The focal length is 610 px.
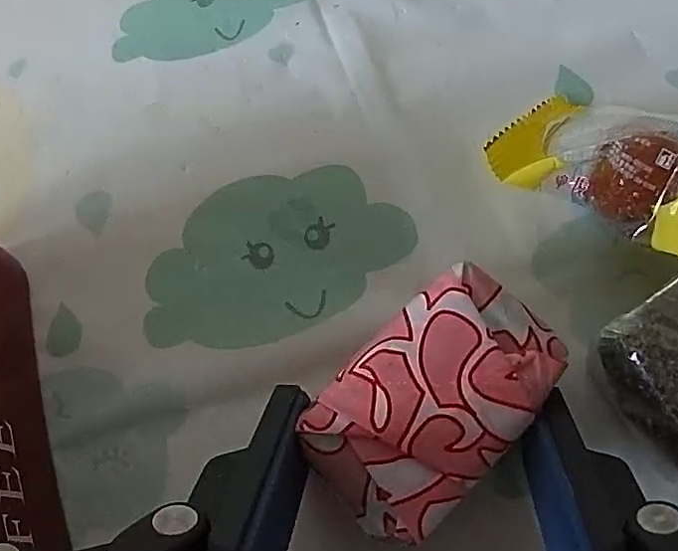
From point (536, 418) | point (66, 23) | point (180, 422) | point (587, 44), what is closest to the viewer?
point (536, 418)

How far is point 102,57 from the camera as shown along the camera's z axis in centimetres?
18.1

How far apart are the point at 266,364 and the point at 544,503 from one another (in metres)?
0.07

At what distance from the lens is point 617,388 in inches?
4.53

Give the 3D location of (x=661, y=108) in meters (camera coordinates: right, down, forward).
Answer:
(0.088, -0.046, 0.148)

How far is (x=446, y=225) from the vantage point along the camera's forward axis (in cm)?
14.4

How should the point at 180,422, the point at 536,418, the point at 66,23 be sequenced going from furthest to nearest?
1. the point at 66,23
2. the point at 180,422
3. the point at 536,418

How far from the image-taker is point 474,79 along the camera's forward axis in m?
0.16

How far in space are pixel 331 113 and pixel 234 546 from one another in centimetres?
11.6

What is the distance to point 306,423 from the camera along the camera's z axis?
106 millimetres

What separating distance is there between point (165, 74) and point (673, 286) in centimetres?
14.9

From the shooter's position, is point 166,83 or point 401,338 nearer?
point 401,338

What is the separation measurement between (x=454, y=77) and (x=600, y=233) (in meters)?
0.06

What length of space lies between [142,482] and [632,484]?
103 millimetres

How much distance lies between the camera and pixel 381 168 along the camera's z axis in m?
0.15

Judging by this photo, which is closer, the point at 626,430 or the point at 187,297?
the point at 626,430

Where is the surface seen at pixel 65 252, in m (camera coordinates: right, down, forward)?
(-0.075, -0.006, 0.156)

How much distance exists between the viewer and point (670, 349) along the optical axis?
10.0 cm

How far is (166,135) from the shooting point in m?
0.17

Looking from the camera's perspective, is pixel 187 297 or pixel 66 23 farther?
pixel 66 23

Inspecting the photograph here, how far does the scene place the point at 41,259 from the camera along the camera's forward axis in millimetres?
156

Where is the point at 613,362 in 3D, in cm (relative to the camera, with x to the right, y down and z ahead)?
(5.3, 1.7, 11.0)

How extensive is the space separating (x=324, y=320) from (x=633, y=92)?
105 mm
